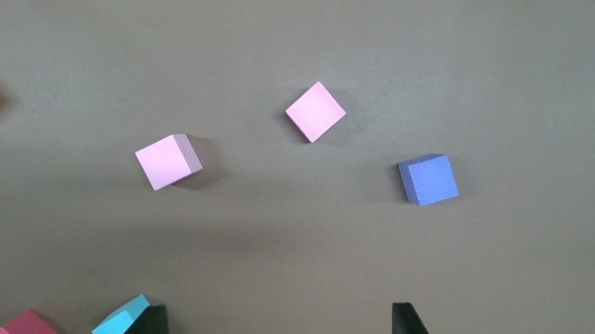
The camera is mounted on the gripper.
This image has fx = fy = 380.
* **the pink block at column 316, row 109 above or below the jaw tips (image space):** above
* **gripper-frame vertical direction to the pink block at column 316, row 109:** up
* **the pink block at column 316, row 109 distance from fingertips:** 38.9 cm
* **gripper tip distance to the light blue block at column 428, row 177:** 41.4 cm
